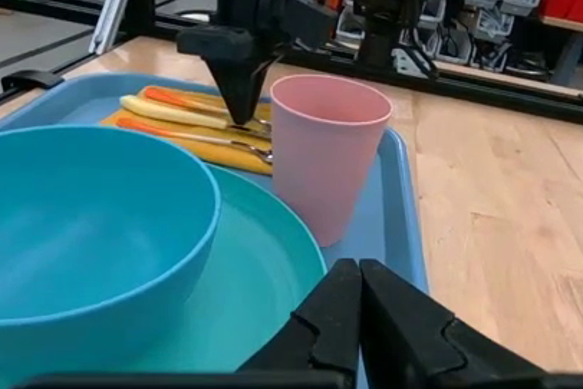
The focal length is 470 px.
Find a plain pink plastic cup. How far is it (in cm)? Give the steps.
Location: (318, 104)
Endpoints: (273, 138), (367, 174)
Size in pixels = √((367 - 273)² + (174 - 138)²) = 101 px
True size ≈ 6.9 cm
Depth = focal length × true size / size in pixels = 470 × 6.9 / 101 = 32.1 cm
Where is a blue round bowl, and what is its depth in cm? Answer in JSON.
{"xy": [30, 243], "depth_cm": 26.2}
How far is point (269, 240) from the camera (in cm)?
31.5
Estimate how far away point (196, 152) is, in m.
0.414
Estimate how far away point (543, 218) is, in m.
0.431
